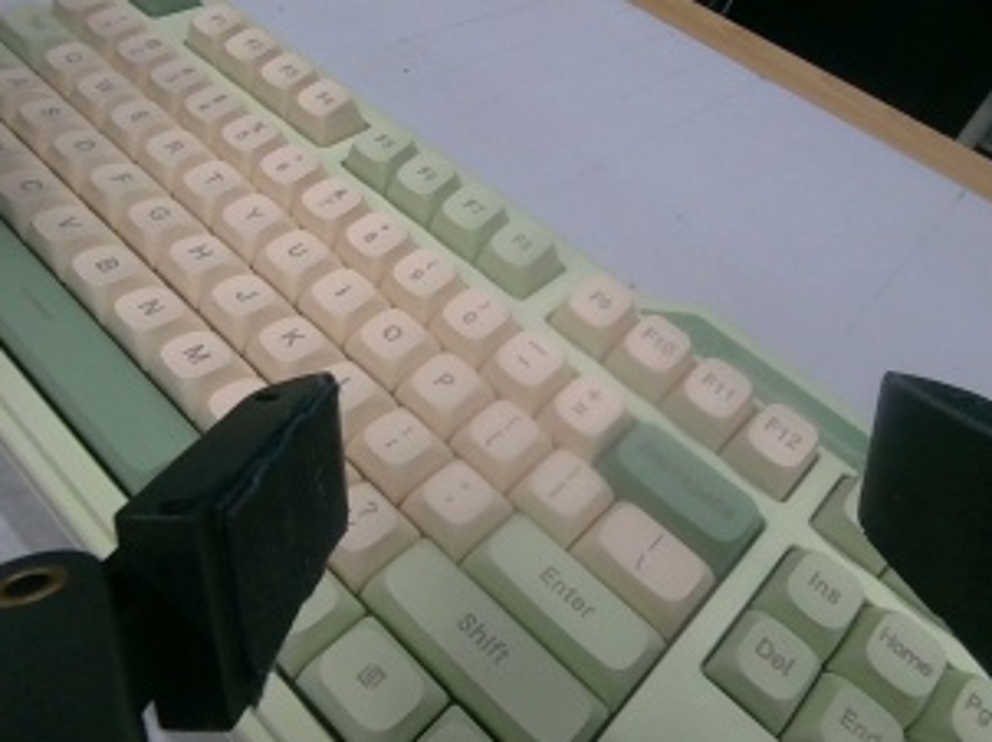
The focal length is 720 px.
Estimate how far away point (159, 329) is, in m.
0.165
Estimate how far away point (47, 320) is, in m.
0.162
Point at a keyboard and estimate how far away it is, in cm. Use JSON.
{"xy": [162, 231], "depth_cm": 18.4}
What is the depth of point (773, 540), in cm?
16.2
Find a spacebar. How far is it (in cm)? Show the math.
Position in the image: (119, 415)
Edges: (8, 350), (69, 295)
Span in pixels = √((69 - 8)² + (350 - 295)²) = 82 px
True span ≈ 1.8 cm
Distance = focal length × true span / span in pixels = 720 × 1.8 / 82 = 15.8 cm
